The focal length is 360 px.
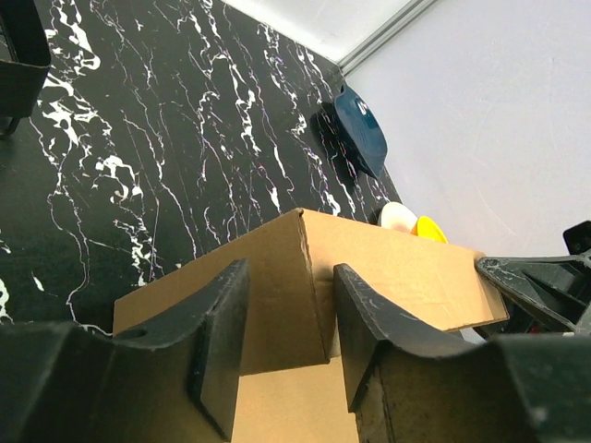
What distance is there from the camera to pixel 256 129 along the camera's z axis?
47.5cm

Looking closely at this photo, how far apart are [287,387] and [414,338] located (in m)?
0.29

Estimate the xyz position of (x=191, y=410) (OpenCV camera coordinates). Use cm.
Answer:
(-2.1, 3.7, 7.1)

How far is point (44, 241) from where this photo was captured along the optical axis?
0.24m

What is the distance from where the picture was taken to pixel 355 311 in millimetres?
96

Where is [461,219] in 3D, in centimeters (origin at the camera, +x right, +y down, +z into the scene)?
(33.5, -1.2, 73.1)

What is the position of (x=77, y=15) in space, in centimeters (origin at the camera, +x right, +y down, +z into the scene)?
(-21.0, -20.1, 34.0)

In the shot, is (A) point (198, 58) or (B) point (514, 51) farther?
(B) point (514, 51)

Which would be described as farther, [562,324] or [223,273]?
[562,324]

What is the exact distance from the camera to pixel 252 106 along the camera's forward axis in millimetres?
492

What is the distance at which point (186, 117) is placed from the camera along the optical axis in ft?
1.28

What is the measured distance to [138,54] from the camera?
378 millimetres

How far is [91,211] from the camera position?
0.27 meters

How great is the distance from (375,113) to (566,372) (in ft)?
2.82

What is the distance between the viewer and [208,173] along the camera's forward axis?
1.241 ft

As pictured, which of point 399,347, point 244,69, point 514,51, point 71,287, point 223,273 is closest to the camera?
point 399,347

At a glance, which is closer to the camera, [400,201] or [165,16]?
[165,16]

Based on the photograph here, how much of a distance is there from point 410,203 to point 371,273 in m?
0.66

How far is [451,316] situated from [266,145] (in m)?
0.33

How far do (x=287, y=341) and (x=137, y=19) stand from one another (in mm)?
417

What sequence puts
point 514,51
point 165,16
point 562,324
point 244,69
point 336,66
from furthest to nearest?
point 336,66
point 514,51
point 244,69
point 165,16
point 562,324

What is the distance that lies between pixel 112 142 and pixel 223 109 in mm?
165

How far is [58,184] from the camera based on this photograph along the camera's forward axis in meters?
0.26
